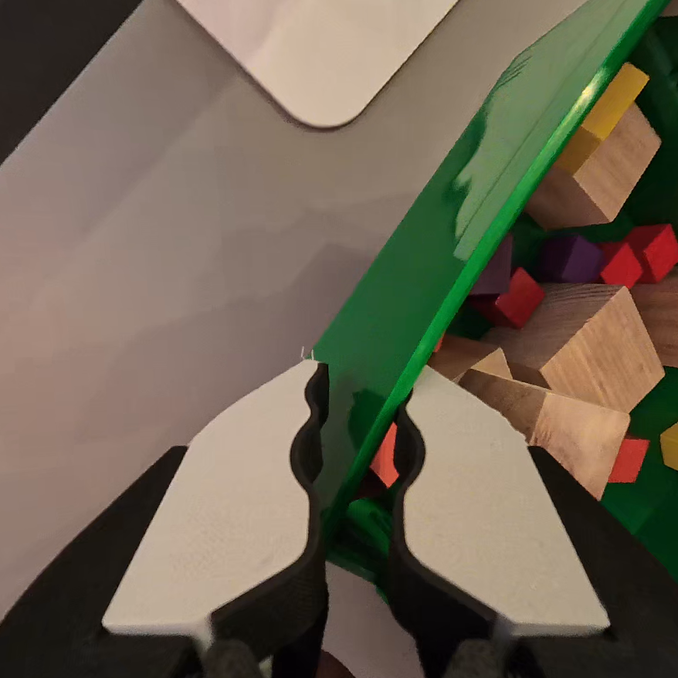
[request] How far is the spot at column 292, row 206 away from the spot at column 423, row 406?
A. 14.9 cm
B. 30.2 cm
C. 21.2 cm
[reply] C
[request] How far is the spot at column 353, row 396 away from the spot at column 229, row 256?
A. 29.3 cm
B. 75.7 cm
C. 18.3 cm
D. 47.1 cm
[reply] C
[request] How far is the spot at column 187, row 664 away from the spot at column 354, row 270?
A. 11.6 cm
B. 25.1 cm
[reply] B
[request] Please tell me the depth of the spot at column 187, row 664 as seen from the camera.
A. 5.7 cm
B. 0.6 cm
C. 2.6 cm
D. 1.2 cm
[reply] A
